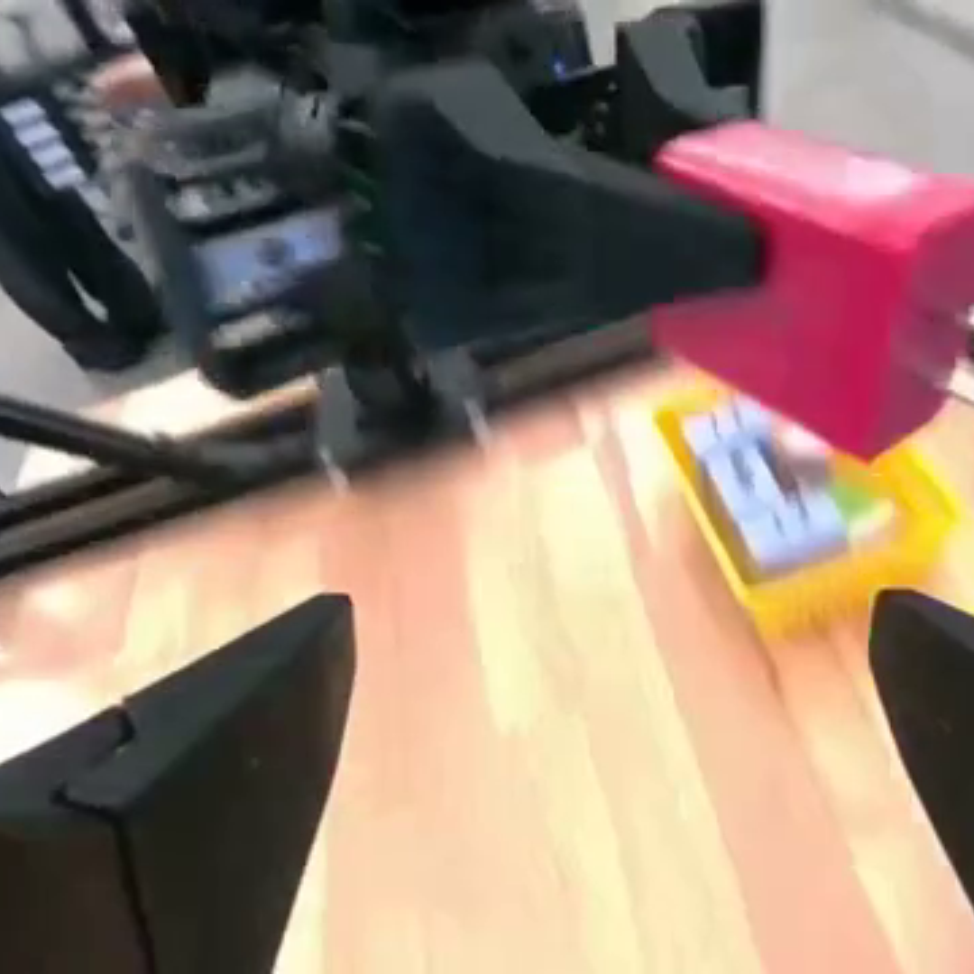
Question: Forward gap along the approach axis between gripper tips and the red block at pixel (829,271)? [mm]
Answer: 49

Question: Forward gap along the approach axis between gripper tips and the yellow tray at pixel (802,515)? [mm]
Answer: 296

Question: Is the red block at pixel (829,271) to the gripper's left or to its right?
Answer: right

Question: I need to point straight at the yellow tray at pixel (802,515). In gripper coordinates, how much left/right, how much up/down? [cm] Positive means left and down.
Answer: -12, 11

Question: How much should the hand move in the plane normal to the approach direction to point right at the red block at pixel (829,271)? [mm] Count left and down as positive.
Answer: -36, -38

